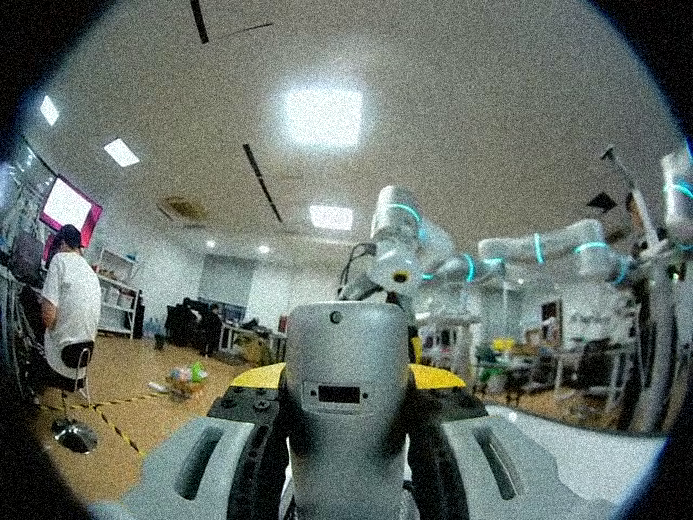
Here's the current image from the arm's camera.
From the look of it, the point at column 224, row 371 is 3.1 m from the camera.
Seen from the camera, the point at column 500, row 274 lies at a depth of 0.7 m.
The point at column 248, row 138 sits 1.9 m from the camera.
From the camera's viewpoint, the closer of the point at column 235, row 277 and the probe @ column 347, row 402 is the probe @ column 347, row 402.
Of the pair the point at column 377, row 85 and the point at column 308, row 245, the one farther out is the point at column 308, row 245.
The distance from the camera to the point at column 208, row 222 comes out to 3.7 m.
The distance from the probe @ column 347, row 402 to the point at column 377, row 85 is 1.9 m.
